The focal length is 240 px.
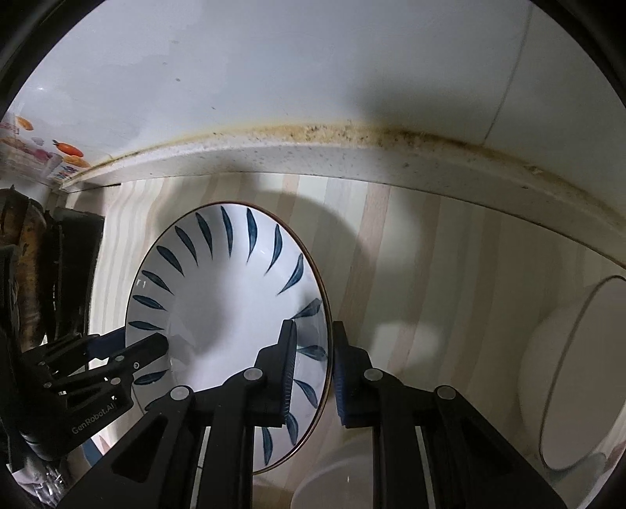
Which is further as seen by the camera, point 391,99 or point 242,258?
point 242,258

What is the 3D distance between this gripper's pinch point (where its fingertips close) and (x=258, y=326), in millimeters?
39

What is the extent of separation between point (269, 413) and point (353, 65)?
12.8 centimetres

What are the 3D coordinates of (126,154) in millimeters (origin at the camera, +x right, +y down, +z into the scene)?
(-214, -127, 193)

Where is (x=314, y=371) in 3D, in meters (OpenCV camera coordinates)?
(0.000, 0.058, 0.123)

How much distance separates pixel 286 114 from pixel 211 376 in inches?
6.76

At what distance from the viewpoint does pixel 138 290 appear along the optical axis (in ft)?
0.510

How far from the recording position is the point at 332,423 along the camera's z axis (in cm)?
13.3

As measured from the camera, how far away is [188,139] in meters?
0.155

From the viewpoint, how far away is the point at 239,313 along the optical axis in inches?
5.96

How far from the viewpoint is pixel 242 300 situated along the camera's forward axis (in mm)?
153

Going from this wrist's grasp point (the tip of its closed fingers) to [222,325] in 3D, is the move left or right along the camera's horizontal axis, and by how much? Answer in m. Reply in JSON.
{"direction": "left", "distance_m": 0.063}

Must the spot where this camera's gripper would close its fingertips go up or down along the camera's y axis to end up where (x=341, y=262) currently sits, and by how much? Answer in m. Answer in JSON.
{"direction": "up", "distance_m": 0.038}

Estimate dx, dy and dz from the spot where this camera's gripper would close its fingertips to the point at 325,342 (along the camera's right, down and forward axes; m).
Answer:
(0.005, 0.003, -0.010)

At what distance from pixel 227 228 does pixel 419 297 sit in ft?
0.421

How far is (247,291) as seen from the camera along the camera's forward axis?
0.153 metres

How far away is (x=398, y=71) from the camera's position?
66 mm

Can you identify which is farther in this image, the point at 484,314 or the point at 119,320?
the point at 119,320

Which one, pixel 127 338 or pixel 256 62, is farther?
pixel 127 338

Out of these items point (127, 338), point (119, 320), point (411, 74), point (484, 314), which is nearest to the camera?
point (411, 74)

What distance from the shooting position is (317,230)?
0.156 m

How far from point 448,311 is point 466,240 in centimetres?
4.5

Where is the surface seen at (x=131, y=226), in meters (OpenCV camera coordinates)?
(-0.222, -0.048, 0.231)

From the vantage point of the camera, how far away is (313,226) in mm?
157

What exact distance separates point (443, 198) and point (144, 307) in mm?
233

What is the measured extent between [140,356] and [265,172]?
0.554ft

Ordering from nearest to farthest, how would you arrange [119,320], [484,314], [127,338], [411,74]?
[411,74], [484,314], [127,338], [119,320]
